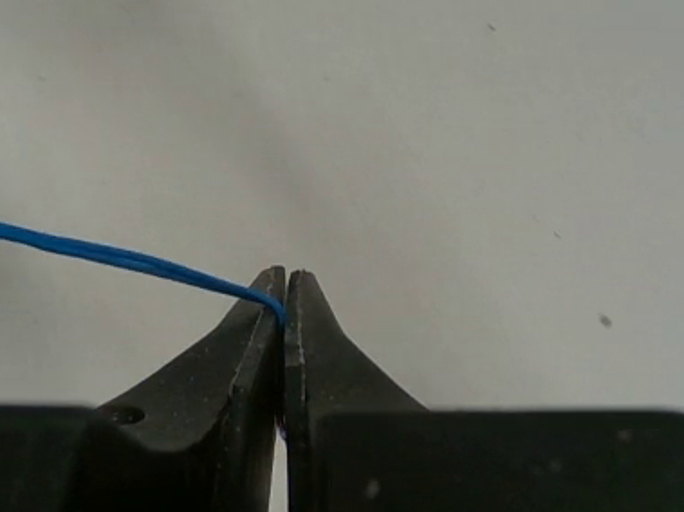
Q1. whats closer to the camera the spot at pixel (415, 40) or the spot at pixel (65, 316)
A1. The spot at pixel (65, 316)

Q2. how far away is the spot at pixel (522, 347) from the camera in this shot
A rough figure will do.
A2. 16 inches

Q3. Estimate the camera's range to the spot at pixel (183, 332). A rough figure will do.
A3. 15 inches

